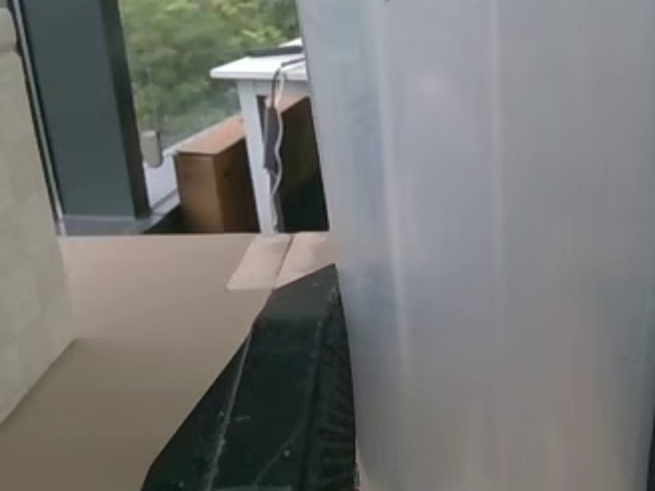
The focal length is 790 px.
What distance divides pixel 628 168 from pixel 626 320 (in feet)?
0.050

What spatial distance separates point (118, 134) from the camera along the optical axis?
105.3 centimetres

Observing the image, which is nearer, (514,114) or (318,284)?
(514,114)

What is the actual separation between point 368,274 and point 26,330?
34.6cm

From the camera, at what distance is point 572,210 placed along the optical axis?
0.067 metres

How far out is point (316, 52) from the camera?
0.239 ft

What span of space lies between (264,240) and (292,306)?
0.476 m

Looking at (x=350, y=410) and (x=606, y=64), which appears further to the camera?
(x=350, y=410)

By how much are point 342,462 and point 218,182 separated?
113.7cm

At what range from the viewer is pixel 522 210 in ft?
0.221

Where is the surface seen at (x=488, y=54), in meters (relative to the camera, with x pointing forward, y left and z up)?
(0.063, -0.013, 0.016)

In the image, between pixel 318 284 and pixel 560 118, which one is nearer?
pixel 560 118

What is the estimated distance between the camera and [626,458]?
80mm

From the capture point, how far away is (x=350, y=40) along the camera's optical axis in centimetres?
6.9

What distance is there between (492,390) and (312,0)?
1.56 inches

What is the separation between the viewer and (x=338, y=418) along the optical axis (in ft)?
0.257

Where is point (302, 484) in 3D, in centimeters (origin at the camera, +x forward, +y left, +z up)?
(6.2, 0.2, -1.9)

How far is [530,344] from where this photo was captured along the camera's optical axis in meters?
0.072

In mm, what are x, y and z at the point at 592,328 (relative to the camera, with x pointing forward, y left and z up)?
(72, -25, -8)

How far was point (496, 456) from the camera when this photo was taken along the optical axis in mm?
78
